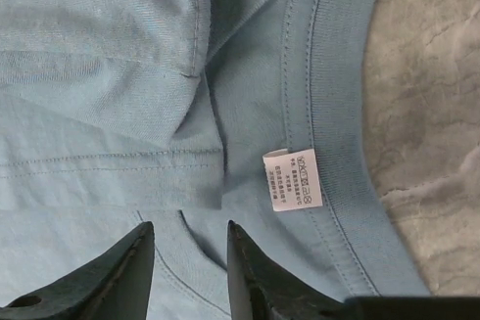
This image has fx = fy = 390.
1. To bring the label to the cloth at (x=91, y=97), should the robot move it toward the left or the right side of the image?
left
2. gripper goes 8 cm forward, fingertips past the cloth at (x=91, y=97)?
yep
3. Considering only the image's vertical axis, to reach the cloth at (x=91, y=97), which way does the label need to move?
up
